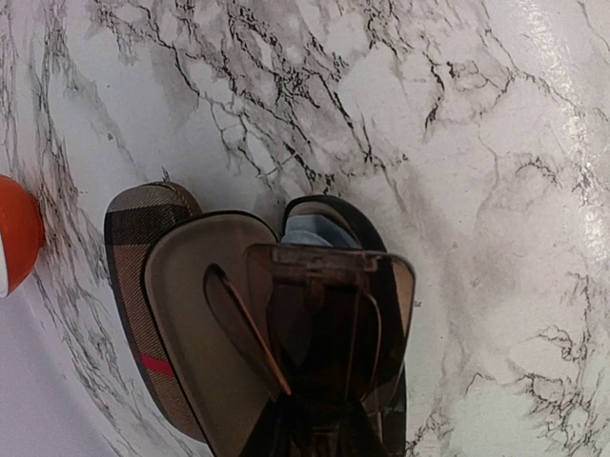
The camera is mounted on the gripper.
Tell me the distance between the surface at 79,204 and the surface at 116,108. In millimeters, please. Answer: roughly 84 mm
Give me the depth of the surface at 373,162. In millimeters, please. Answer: roughly 127 mm
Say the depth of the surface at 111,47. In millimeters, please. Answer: roughly 156 mm
